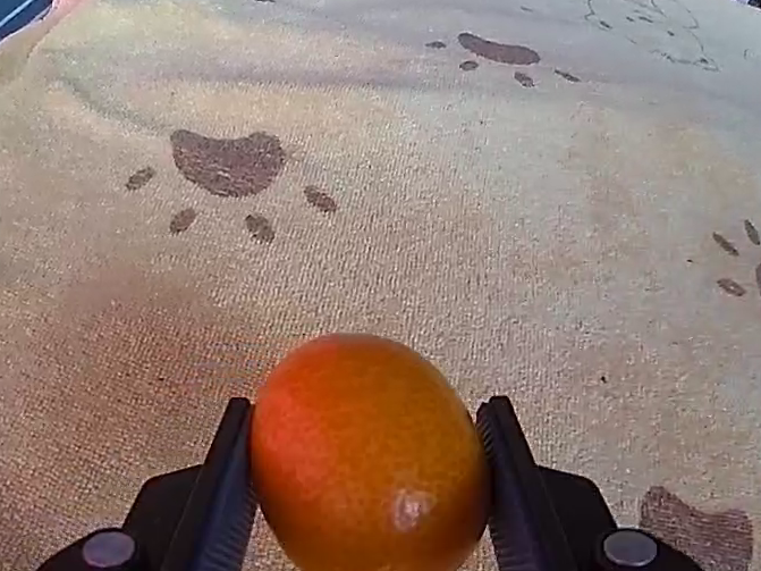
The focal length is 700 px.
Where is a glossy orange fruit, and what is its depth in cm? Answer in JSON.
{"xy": [365, 453], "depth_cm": 9.5}
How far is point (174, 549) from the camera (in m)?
0.079
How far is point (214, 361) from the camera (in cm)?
18.6
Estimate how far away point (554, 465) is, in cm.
18.4
